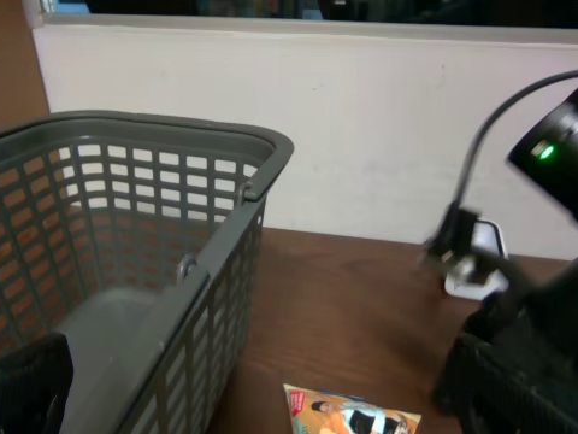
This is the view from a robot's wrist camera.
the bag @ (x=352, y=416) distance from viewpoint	37 cm.
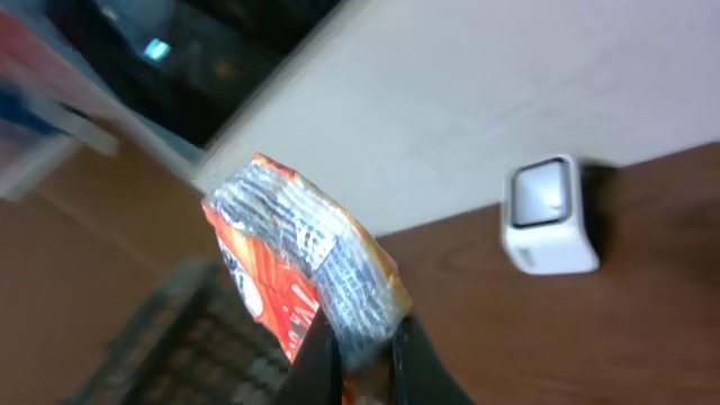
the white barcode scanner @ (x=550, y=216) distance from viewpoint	40 cm.
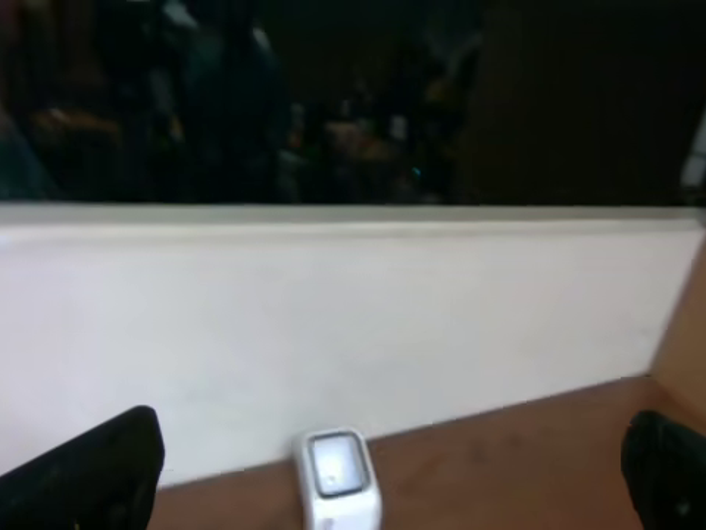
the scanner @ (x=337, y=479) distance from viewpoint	62 cm.
